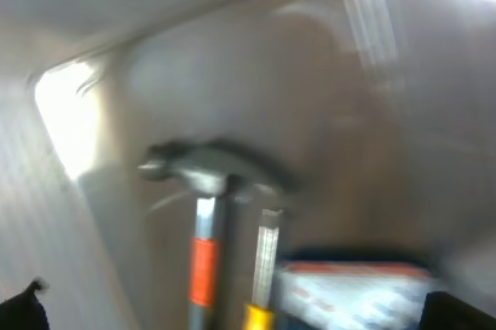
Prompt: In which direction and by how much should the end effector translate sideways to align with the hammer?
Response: 0.005 m left

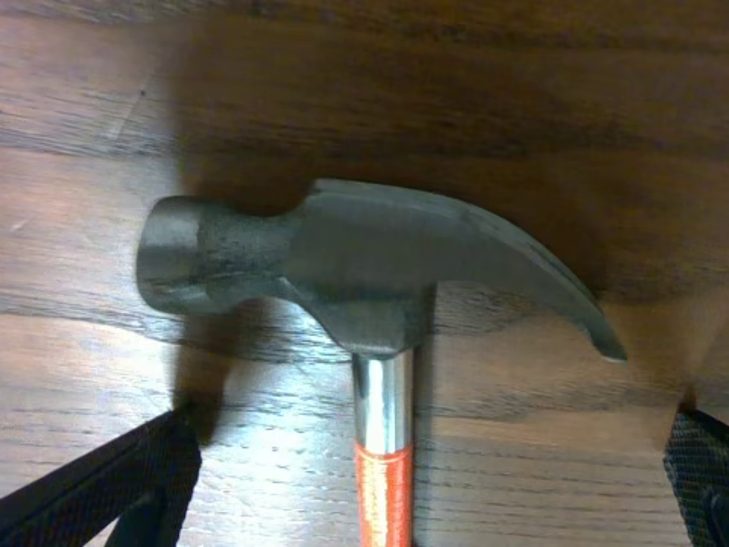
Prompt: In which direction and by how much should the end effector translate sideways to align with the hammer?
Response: 0.010 m left

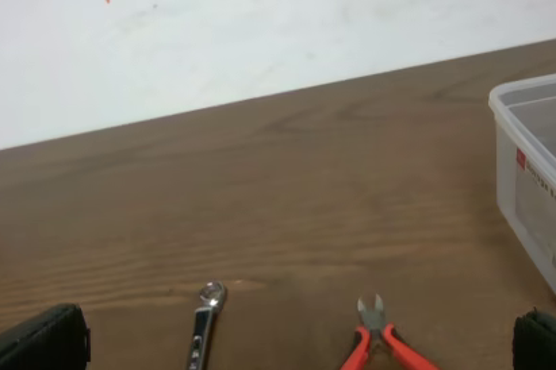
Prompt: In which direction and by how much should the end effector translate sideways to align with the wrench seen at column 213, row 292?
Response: 0.066 m left

